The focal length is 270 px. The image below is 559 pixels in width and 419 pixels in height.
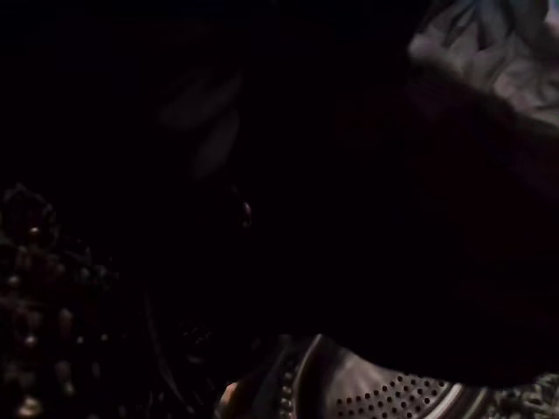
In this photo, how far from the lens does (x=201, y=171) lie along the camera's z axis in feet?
0.270

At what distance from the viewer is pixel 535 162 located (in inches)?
3.98

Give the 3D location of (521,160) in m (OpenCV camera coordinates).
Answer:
(0.080, -0.020, 0.087)

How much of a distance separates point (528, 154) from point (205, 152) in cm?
10.3

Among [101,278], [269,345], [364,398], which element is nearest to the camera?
[101,278]

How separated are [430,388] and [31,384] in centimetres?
46.2

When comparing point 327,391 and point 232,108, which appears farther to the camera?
point 327,391

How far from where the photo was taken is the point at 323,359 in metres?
0.398

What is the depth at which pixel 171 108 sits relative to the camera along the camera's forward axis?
71 millimetres

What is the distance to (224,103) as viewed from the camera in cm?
7.8

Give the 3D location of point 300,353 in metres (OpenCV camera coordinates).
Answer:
(0.048, 0.186, 0.392)

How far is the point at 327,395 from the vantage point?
1.252ft

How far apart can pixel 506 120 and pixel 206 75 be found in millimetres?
150

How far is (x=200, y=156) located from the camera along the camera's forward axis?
0.263ft

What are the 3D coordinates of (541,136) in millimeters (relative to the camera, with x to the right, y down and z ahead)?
(92, -29, 91)

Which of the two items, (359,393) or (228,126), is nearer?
(228,126)

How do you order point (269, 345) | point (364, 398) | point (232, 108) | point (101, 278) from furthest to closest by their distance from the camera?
point (364, 398)
point (269, 345)
point (232, 108)
point (101, 278)

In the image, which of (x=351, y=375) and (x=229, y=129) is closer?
(x=229, y=129)

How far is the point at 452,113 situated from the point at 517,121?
91 millimetres

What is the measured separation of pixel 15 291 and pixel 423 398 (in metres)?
0.466

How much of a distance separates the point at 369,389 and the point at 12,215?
442mm

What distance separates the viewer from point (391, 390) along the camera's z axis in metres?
0.378

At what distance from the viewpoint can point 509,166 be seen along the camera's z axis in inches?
3.27
